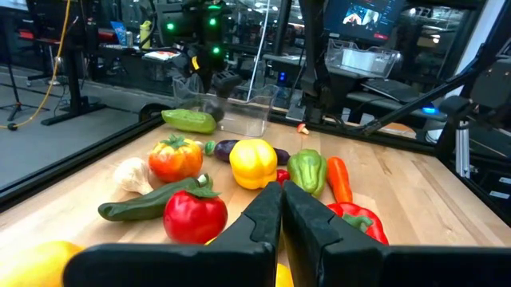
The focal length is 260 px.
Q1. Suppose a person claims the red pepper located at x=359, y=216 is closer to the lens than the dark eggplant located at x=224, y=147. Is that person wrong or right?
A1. right

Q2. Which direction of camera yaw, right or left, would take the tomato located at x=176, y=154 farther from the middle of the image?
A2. right

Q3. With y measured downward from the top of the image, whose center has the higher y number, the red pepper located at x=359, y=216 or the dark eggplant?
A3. the red pepper

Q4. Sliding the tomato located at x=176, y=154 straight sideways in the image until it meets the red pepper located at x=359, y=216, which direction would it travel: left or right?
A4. right

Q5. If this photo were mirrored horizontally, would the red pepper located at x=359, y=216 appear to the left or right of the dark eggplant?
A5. left

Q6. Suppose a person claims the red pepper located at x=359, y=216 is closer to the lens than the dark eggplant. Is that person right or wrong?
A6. right

